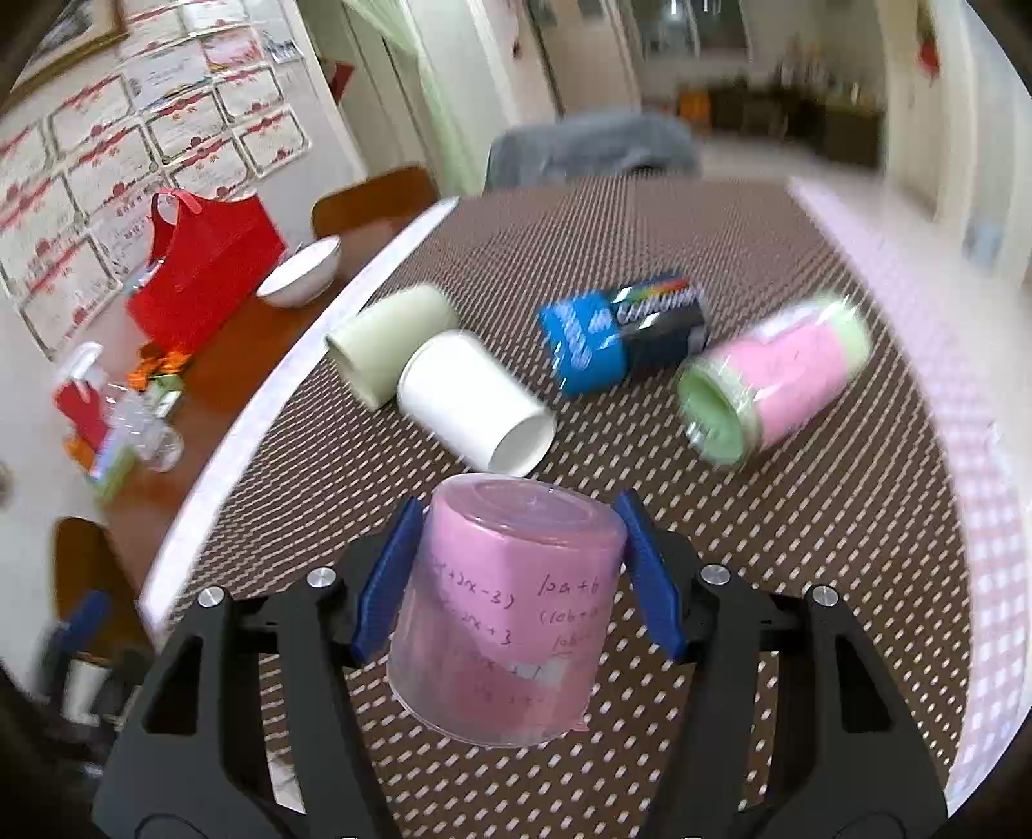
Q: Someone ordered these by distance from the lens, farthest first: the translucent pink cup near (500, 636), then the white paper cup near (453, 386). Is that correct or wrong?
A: wrong
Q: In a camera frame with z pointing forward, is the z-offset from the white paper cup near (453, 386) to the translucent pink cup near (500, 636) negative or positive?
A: negative
